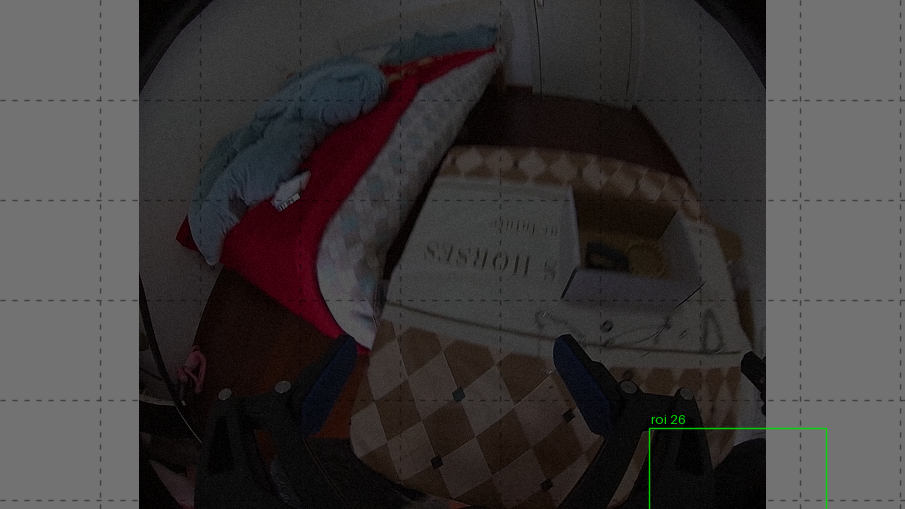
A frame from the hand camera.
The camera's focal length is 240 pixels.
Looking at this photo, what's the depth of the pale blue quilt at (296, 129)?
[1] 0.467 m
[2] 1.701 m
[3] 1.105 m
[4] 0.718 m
1
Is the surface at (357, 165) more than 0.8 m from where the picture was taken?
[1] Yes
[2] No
2
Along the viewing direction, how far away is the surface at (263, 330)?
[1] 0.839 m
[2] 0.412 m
1
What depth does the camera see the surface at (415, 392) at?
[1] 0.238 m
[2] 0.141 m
1
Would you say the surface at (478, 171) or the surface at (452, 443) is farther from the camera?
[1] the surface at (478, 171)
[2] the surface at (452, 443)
1
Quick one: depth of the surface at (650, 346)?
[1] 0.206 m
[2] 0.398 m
1
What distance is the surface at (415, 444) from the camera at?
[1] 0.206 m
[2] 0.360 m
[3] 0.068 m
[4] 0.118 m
1
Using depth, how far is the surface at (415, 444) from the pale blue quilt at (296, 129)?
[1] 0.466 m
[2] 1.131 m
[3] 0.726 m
3
